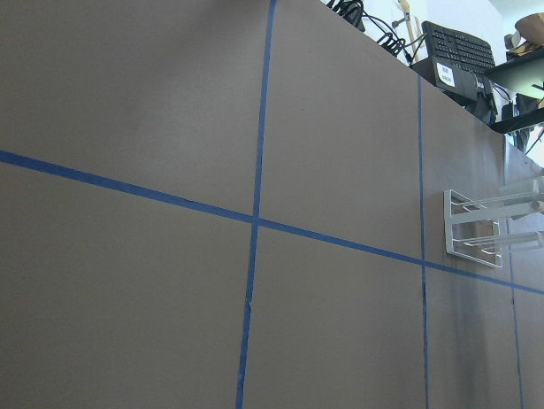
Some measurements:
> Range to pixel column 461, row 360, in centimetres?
The camera is 78.9 centimetres from pixel column 461, row 360.
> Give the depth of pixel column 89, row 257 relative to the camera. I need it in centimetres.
38.9 centimetres from the camera.
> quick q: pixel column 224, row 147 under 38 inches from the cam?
Yes
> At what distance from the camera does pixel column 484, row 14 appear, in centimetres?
It's about 147.5 centimetres away.
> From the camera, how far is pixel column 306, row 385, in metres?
Depth: 0.532 metres.
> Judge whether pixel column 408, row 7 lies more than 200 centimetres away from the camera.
No
